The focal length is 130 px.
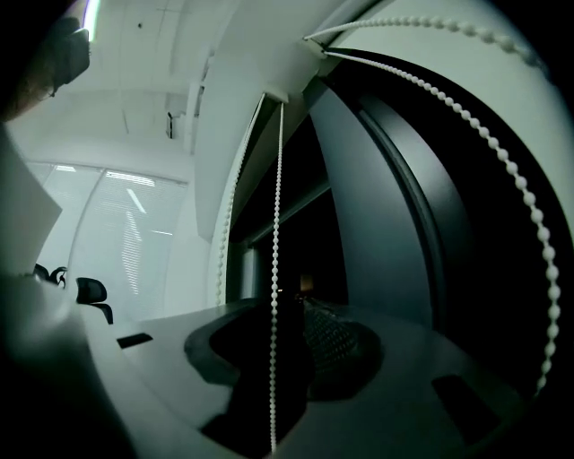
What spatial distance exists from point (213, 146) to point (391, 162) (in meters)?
0.521

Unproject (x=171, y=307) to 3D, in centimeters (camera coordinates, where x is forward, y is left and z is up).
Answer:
(88.3, 100.4, -67.3)

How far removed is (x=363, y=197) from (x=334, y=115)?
14.0 centimetres

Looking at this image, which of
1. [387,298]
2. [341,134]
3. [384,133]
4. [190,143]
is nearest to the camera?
[387,298]

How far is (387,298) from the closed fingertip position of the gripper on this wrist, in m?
0.081

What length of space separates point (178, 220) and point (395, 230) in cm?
158.2

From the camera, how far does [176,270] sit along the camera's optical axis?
101.3 cm

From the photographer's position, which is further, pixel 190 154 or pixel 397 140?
pixel 190 154

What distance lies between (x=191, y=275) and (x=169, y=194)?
3.000 feet

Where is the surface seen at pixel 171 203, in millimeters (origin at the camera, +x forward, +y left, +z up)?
(1165, 1206, 302)

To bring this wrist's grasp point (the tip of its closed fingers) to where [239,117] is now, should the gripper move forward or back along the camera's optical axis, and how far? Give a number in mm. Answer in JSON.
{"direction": "forward", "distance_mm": 207}

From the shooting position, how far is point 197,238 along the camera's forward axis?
1.196 m

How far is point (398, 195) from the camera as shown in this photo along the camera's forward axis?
7.6 centimetres

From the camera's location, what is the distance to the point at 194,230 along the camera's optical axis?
1.201 metres

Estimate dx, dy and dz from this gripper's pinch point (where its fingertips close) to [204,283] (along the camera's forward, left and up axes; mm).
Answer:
(988, 750, -430)

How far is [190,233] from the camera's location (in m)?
1.177

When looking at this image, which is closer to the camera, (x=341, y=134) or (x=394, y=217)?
(x=394, y=217)

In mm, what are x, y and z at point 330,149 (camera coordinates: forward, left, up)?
(143, -53, 99)

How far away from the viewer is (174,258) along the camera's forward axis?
3.400ft

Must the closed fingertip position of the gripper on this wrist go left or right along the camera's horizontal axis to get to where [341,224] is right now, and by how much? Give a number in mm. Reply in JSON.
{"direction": "right", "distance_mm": 56}

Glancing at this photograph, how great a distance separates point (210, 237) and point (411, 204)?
4.637ft

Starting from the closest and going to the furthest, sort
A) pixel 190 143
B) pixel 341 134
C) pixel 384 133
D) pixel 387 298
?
pixel 387 298 < pixel 384 133 < pixel 341 134 < pixel 190 143

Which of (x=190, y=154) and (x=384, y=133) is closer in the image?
(x=384, y=133)

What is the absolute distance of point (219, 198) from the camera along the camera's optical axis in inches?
26.26

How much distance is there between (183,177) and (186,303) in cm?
135.5

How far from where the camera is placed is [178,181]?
4.089 feet

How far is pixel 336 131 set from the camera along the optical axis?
13.8 cm
